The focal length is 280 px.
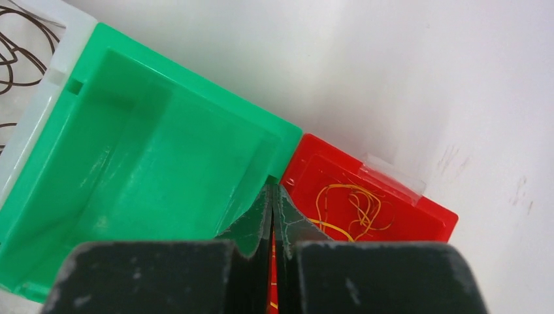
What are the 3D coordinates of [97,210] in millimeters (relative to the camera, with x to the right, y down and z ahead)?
(-137, 40, 215)

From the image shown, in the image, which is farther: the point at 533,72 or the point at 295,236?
the point at 533,72

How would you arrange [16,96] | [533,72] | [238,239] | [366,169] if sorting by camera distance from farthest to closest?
[533,72] > [16,96] > [366,169] > [238,239]

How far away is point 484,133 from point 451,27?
10.5 cm

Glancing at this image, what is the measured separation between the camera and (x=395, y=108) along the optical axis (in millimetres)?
255

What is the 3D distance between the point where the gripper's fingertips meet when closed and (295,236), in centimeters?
7.0

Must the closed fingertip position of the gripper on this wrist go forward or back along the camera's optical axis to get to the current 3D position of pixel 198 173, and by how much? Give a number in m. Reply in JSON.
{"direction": "forward", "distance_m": 0.078}

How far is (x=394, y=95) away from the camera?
25.4 cm

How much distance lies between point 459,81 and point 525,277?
0.218m

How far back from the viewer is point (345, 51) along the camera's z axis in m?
0.243

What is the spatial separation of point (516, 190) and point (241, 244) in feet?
1.082

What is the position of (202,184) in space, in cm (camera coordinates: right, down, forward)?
(-5.9, 2.1, 22.9)

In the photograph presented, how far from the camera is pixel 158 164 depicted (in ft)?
0.727

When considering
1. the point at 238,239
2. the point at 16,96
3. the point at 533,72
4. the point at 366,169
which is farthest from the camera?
the point at 533,72

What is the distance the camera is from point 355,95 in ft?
0.812

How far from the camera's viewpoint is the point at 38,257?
17.7 centimetres

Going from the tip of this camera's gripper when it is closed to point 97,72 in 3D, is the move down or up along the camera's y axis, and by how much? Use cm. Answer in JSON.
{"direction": "up", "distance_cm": 6.0}

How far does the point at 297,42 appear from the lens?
23.6cm

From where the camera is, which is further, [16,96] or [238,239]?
[16,96]

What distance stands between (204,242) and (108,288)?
0.036 ft

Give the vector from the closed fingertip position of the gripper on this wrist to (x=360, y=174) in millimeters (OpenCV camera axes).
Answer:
(52, -7, 18)

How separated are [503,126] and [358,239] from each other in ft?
0.612

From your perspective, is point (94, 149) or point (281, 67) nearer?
point (94, 149)

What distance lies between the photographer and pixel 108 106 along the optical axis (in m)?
0.170

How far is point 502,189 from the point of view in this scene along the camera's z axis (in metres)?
0.281

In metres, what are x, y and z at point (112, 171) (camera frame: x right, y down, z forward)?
(-0.124, 0.010, 0.214)

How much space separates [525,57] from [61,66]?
0.380m
